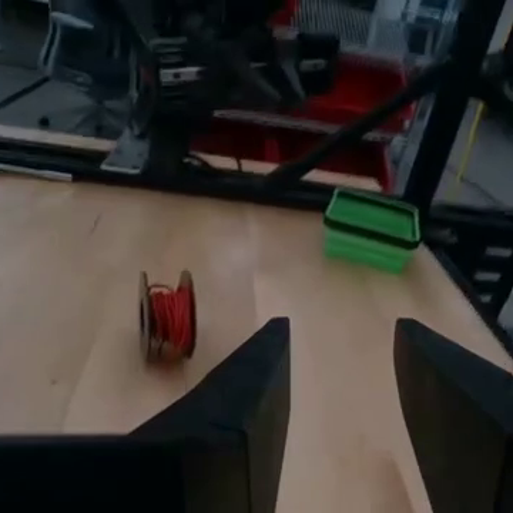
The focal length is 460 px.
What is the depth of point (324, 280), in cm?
50.5
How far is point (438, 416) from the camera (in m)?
0.080
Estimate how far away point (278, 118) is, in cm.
192.5
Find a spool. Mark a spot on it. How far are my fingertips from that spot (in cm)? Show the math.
Where the fingertips would meet: at (345, 341), depth ≈ 11.0 cm
Spool: at (170, 317), depth ≈ 32.7 cm
Forward = object depth − fingertip depth = 32.7 − 11.0 = 21.7 cm
Right of the fingertips ≈ -10.4 cm
Down from the fingertips ≈ 2.1 cm
Distance = √(forward² + right² + down²) = √(21.7² + (-10.4)² + 2.1²) = 24.2 cm
